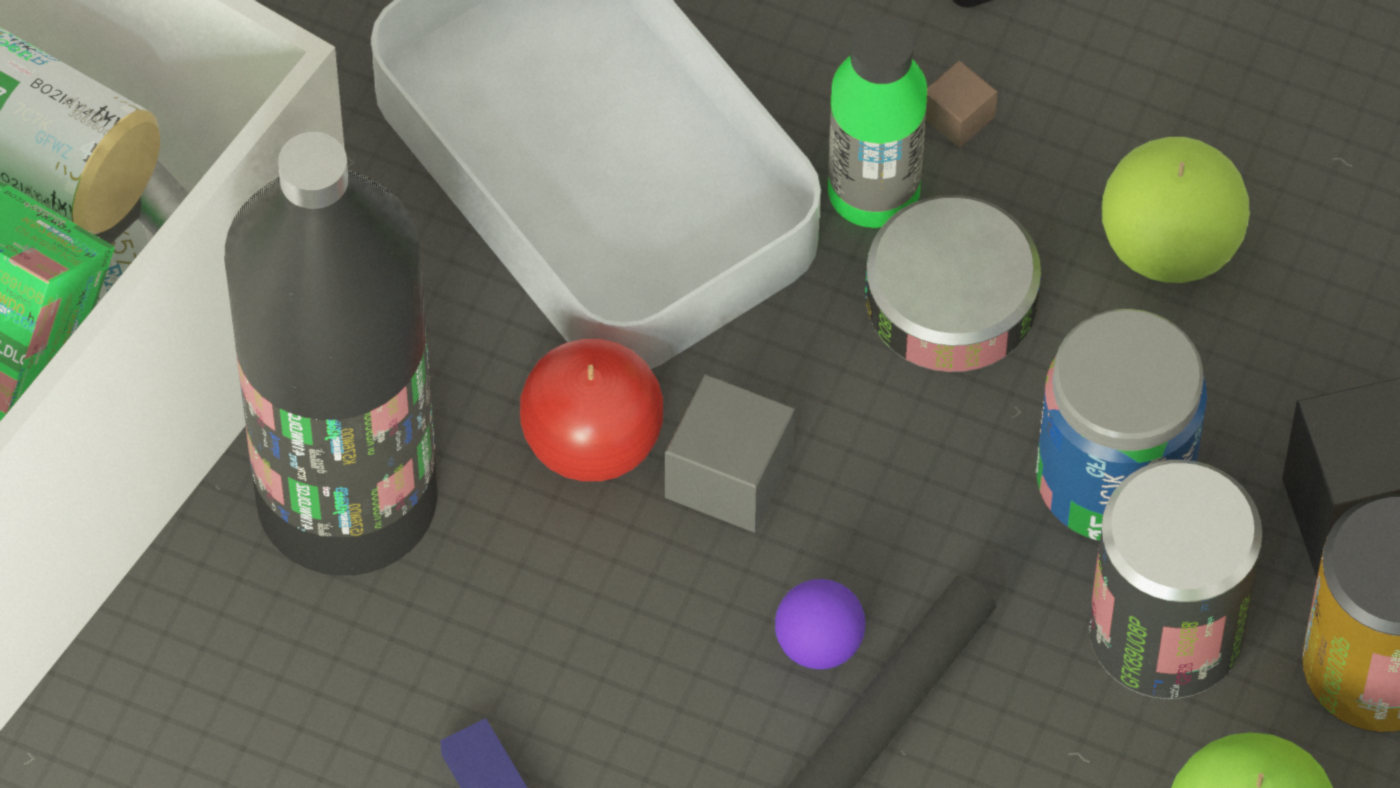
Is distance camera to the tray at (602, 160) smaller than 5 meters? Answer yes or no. yes
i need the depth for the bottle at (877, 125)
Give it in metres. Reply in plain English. In camera coordinates, the bottle at (877, 125) has a depth of 2.9 meters.
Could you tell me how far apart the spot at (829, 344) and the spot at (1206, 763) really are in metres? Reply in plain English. In the real scene, the spot at (829, 344) and the spot at (1206, 763) are separated by 0.3 meters, point to point.
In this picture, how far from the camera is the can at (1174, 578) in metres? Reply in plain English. The estimated depth of the can at (1174, 578) from the camera is 2.7 meters.
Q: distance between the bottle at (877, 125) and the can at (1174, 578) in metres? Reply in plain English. Going straight from the bottle at (877, 125) to the can at (1174, 578) covers 0.3 meters.
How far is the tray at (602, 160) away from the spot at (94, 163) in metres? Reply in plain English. In the real scene, the tray at (602, 160) and the spot at (94, 163) are separated by 0.3 meters, point to point.
